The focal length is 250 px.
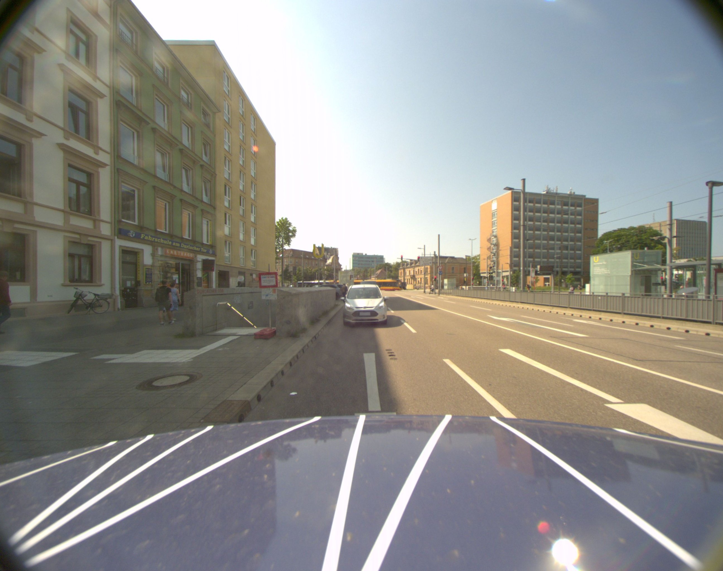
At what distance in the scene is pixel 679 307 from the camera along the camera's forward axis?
355 inches

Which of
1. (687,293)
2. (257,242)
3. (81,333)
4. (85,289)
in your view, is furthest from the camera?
(257,242)

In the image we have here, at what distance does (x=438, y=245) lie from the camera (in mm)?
38053

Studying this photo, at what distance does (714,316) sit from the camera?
815 cm

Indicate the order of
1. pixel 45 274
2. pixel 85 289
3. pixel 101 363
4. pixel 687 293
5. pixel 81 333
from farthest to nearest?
pixel 85 289, pixel 45 274, pixel 687 293, pixel 81 333, pixel 101 363

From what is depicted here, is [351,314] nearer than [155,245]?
Yes

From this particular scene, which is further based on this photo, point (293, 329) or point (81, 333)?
point (81, 333)

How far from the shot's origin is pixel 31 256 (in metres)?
10.1

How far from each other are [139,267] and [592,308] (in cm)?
2472

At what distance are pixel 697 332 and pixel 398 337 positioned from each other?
9.77m

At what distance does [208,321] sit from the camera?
759 centimetres

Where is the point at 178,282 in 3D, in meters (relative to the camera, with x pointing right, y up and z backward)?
(-13.48, 0.42, -18.60)

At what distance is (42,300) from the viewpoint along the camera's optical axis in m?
10.5

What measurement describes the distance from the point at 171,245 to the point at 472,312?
19917 millimetres

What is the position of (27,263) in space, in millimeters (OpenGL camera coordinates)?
(-13267, 998, -10053)

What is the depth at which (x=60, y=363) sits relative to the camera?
17.4 ft

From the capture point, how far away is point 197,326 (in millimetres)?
7065

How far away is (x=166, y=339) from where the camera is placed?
776 centimetres

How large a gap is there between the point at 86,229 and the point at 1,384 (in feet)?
38.0

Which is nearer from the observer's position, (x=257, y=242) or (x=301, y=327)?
(x=301, y=327)

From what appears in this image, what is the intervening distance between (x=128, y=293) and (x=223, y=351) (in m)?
13.1

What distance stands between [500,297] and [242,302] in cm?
1947

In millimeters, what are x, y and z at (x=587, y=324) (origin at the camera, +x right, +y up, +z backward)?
(9234, -1490, -10461)
